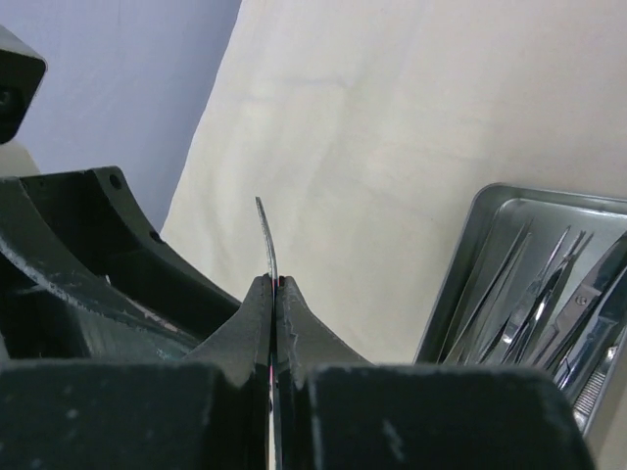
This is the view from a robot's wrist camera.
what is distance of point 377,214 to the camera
~13.2 in

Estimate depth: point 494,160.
~10.9 in

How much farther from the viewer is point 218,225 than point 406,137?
~7.1 in

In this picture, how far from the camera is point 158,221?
~28.8 in

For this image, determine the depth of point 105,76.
~24.4 in

